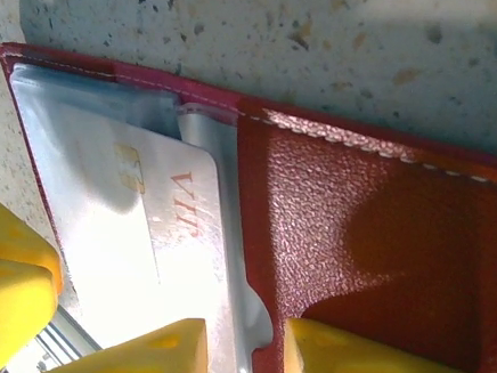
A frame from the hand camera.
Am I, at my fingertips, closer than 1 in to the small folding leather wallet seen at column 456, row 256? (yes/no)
no
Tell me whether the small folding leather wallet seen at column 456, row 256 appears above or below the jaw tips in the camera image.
above
